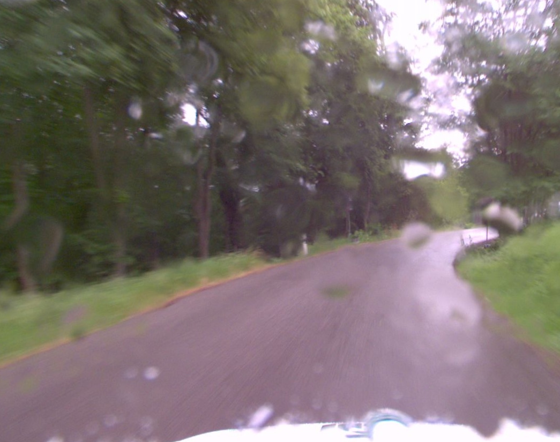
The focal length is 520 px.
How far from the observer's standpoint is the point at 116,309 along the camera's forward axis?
9615mm

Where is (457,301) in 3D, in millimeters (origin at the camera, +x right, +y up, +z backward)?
(3540, -1563, -9863)

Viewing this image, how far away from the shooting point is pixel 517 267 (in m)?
11.4

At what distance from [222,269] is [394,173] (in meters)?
36.5

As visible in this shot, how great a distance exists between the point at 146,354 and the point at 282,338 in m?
1.68

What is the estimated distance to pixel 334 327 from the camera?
25.0ft

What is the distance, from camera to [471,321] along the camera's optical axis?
7.85m

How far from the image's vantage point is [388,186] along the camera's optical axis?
170 feet

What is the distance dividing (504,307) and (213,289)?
6340mm

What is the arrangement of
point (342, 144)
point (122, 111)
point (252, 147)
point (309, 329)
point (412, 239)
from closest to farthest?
point (309, 329)
point (122, 111)
point (252, 147)
point (412, 239)
point (342, 144)

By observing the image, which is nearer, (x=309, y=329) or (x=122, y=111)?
(x=309, y=329)

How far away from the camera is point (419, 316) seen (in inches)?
326

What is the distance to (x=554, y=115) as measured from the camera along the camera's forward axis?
14951mm

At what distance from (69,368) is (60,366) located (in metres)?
0.16

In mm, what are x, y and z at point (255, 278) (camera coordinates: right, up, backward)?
(-560, -1514, -14062)

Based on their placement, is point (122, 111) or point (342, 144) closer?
point (122, 111)

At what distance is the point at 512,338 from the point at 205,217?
1844 centimetres

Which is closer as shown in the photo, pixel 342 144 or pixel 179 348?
pixel 179 348

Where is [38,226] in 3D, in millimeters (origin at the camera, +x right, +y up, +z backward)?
(-7287, -167, -17439)

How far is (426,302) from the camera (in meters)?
9.77

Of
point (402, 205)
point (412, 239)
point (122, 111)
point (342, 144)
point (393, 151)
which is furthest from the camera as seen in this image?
point (402, 205)

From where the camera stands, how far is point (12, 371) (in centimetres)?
592

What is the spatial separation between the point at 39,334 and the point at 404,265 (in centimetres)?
1264
